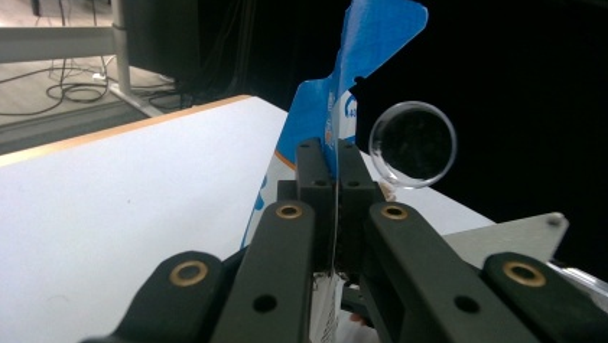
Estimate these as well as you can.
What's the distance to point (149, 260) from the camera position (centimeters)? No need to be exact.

roughly 29 cm

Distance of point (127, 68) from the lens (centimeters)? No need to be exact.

roughly 179 cm

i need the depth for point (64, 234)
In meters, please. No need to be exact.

roughly 0.29 m

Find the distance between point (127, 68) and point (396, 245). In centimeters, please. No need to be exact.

roughly 210 cm

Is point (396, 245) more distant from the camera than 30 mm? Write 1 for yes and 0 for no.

1

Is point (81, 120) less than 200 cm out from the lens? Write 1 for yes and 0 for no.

1

